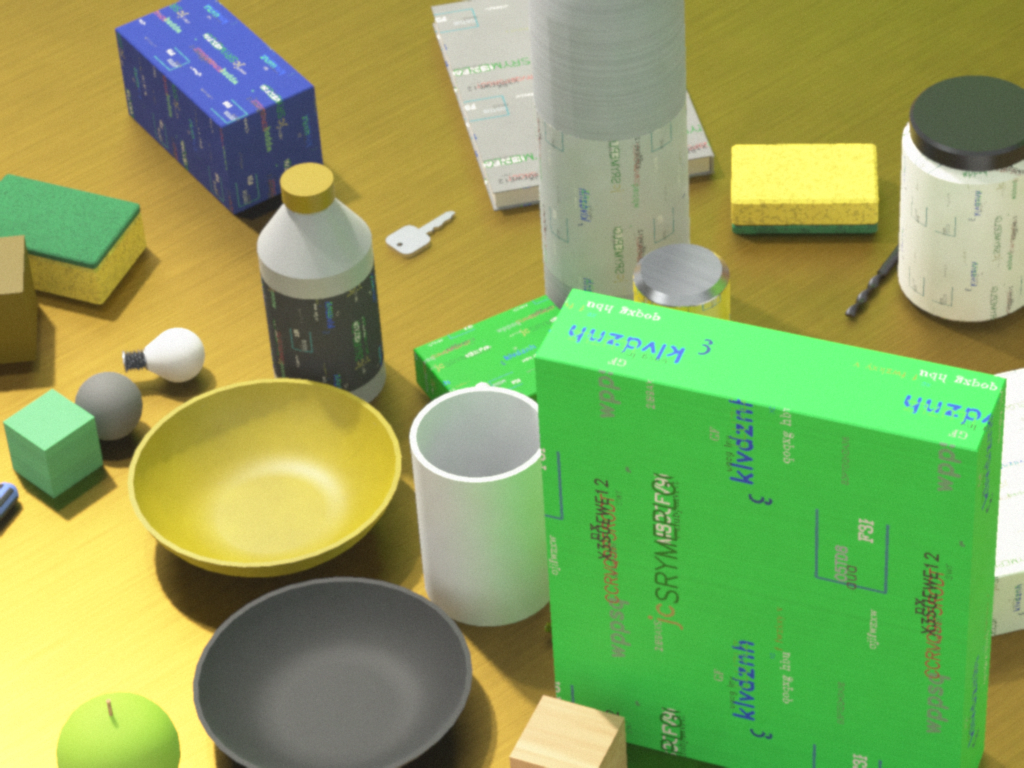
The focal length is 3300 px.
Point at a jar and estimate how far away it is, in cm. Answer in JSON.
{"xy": [964, 199], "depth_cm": 190.6}
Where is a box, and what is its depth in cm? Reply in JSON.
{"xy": [768, 539], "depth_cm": 159.9}
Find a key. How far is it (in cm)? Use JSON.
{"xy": [415, 237], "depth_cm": 205.7}
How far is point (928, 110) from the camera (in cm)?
191.9
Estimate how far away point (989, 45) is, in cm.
218.0
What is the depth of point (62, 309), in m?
2.028
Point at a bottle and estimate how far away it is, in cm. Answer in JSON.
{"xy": [321, 288], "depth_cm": 187.8}
